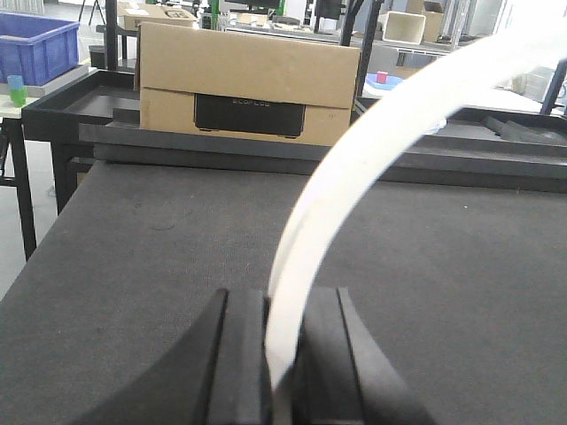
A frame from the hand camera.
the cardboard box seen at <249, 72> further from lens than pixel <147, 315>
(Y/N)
Y

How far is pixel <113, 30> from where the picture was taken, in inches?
about 74.3 inches

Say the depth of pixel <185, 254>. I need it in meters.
about 0.668 meters

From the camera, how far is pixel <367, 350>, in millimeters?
about 85 millimeters

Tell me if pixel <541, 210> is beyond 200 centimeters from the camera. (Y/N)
N

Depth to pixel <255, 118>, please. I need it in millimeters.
about 952 millimeters

